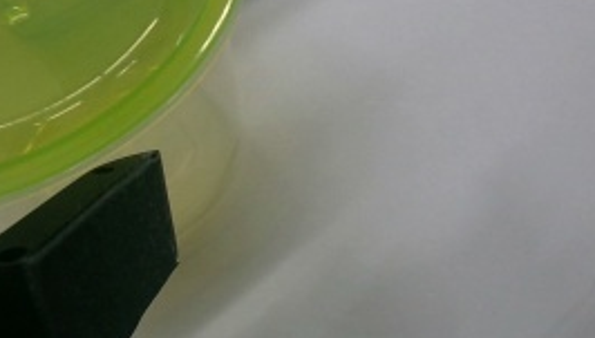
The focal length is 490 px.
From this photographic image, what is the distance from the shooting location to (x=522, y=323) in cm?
12.4

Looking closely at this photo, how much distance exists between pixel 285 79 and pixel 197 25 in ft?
0.236

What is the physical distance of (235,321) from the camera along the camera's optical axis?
0.450 ft

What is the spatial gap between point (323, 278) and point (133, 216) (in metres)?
0.071

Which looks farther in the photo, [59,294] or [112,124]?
[112,124]

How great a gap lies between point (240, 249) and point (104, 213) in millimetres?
75

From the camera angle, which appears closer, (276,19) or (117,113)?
(117,113)

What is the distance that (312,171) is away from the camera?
15.9 cm

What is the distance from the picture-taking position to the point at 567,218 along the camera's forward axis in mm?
137

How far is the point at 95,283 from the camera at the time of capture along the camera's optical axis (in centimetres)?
7.4

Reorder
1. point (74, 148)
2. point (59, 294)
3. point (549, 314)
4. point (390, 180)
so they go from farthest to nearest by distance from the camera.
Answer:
1. point (390, 180)
2. point (549, 314)
3. point (74, 148)
4. point (59, 294)

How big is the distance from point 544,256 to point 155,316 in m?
0.113

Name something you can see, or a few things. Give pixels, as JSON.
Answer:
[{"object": "tub", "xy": [27, 61]}]

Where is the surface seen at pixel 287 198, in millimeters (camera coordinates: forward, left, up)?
(155, 3, -9)

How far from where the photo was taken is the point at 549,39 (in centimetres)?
17.2

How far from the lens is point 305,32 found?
192 mm

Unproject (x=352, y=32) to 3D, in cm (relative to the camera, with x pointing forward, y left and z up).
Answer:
(18.8, -2.2, 5.3)

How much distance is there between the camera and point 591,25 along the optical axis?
172mm
